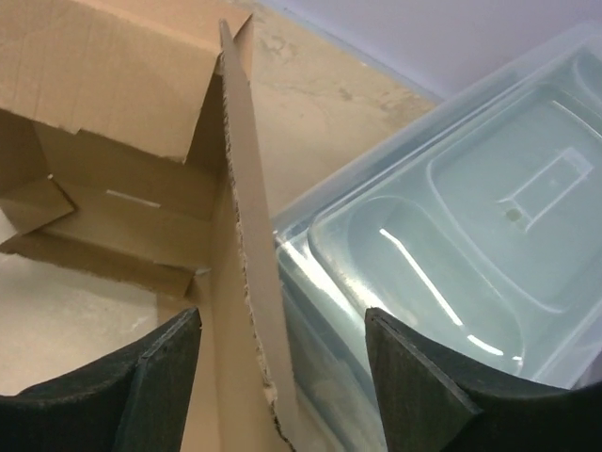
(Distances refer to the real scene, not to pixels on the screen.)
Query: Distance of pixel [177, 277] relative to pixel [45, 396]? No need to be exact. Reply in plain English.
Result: Approximately 37 cm.
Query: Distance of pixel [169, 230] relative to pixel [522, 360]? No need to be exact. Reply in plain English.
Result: Approximately 35 cm.
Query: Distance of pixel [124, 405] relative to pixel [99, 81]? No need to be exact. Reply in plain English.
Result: Approximately 18 cm.
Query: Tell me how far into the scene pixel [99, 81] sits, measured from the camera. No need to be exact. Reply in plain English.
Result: Pixel [99, 81] sits about 20 cm away.
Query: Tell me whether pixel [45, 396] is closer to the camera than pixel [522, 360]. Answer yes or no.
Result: Yes
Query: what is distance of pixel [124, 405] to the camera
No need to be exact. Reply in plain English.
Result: I'd estimate 8 cm.
